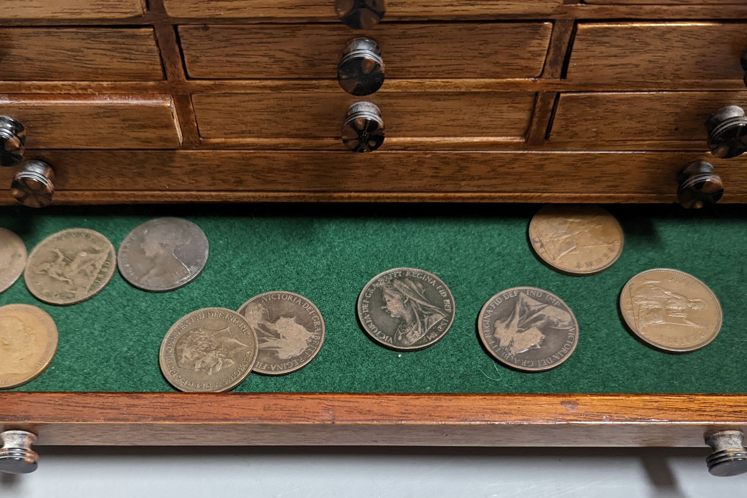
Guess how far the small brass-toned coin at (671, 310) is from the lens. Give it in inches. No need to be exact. 11 inches
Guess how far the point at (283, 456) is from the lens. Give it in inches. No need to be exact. 11 inches
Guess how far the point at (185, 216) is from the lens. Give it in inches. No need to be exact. 12 inches
